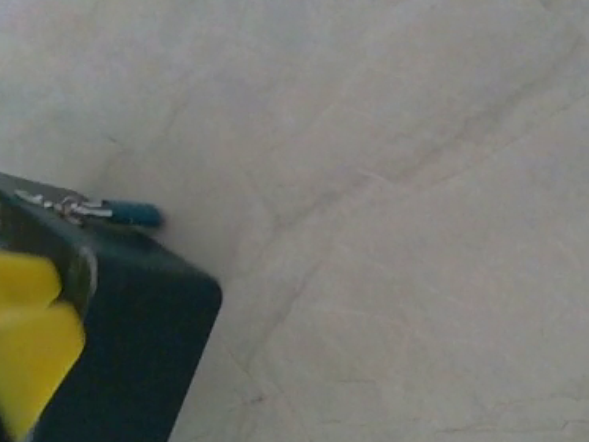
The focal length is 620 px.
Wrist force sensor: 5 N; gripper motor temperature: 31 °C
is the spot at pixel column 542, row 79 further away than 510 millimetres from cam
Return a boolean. false
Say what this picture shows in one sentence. A dark green case-like object with a metal piece and a teal tab sits on a pale, marble-patterned surface, with yellow gripper fingers at the left edge.
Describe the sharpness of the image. Soft and somewhat blurry
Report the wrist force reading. 5 N
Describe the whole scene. A pale greyish surface with marble-like veins fills most of the view. At the lower left is a dark green object with rounded corners, with a silvery metal piece and a teal tab along its upper edge. Bright yellow fingers, likely the gripper's, reach in from the left edge in front of it.
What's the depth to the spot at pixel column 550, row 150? about 222 millimetres
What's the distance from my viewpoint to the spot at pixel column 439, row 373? about 231 millimetres
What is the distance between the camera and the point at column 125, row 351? about 274 millimetres
